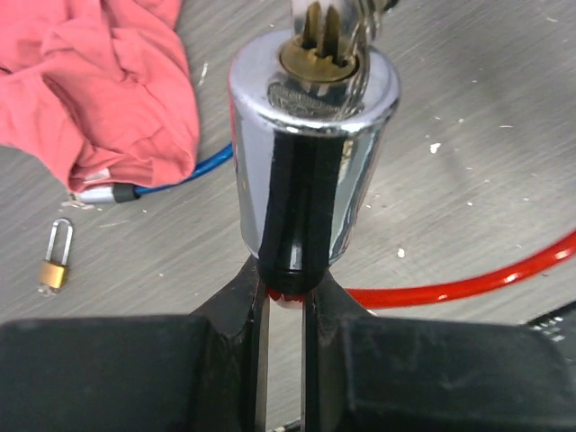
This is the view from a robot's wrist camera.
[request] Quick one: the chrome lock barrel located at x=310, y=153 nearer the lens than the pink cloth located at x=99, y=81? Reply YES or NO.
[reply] YES.
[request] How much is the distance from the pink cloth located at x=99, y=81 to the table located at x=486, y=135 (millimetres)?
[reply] 379 millimetres.
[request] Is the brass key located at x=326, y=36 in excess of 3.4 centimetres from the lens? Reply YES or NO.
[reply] YES.
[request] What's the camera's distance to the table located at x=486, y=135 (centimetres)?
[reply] 32.5 centimetres.
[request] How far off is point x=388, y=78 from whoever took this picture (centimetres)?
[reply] 7.2 centimetres.
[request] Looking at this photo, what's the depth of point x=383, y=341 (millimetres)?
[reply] 34 millimetres.
